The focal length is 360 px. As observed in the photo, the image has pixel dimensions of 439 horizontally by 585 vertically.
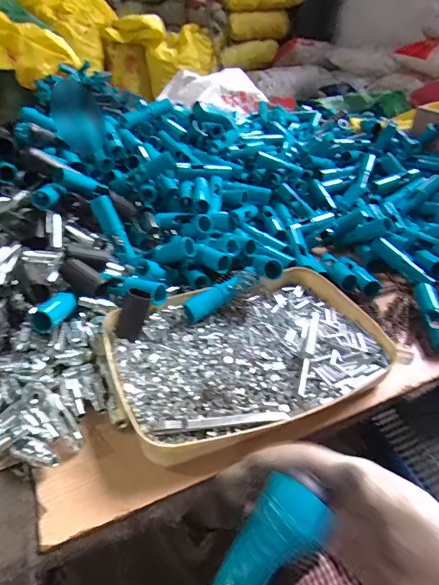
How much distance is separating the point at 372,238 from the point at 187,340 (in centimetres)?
42.1

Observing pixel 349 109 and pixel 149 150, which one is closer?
pixel 149 150

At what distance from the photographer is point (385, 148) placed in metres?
0.955

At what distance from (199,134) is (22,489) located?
28.22 inches

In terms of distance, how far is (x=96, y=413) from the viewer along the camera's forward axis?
40.3 cm

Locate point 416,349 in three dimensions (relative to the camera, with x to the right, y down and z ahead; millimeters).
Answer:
(280, 81, 512)

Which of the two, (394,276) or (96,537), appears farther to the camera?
(394,276)

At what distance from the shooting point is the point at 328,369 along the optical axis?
43.0 cm

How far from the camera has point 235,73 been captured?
4.611 feet

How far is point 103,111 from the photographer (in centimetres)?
200.7

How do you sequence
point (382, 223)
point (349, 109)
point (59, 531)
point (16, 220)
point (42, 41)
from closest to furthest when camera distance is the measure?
1. point (59, 531)
2. point (16, 220)
3. point (382, 223)
4. point (349, 109)
5. point (42, 41)

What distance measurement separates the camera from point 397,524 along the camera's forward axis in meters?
0.208

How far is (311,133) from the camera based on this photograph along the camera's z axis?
3.661ft

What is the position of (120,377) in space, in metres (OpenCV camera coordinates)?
(-0.111, 0.095, 0.403)

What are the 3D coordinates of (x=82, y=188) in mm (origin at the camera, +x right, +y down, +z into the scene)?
(-235, -179, 622)

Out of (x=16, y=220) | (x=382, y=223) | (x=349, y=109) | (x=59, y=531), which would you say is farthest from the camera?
(x=349, y=109)

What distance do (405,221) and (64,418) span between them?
0.723 metres

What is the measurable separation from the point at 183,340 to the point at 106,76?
2.391m

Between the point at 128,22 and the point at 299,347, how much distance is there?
269.6 centimetres

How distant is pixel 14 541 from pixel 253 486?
0.229 metres

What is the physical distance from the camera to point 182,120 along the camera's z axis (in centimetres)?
80.6

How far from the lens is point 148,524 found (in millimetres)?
341

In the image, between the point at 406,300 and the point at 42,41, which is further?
the point at 42,41
